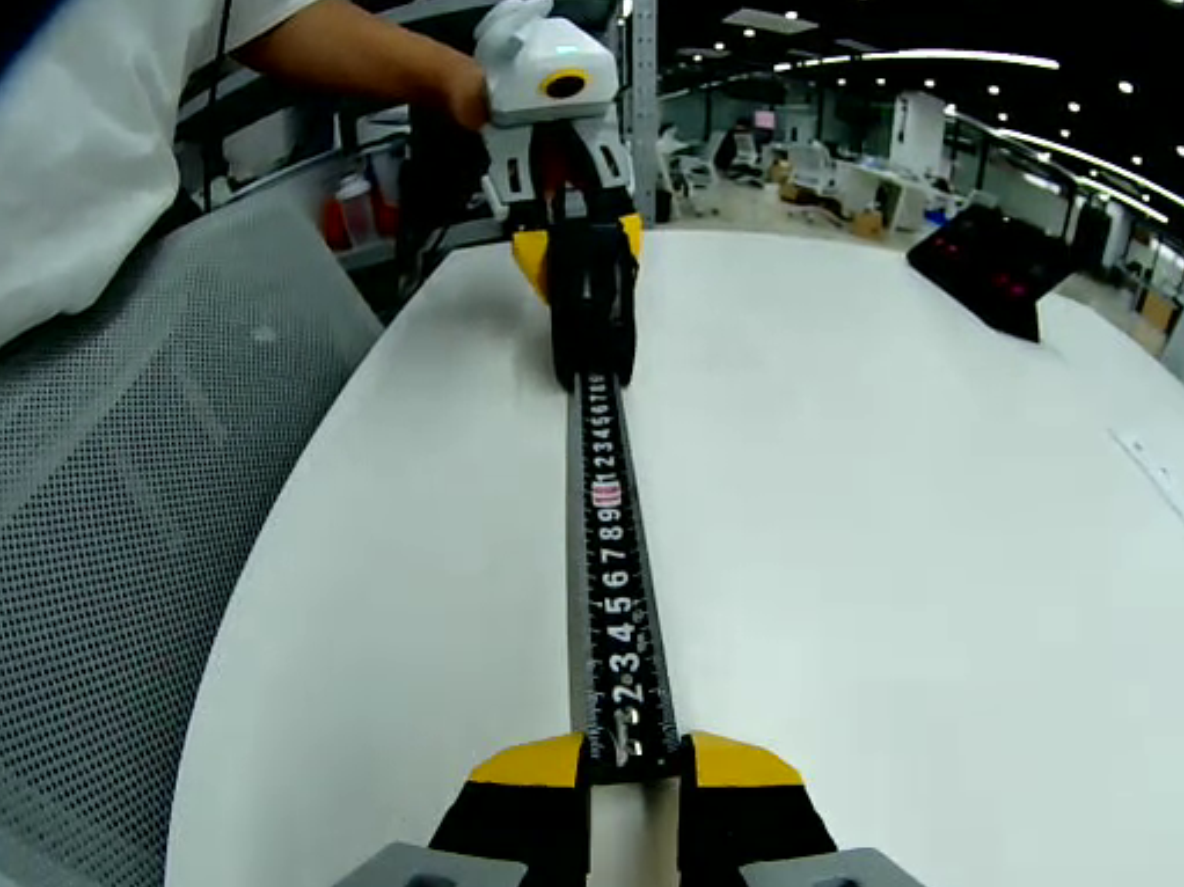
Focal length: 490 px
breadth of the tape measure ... 0.025 m
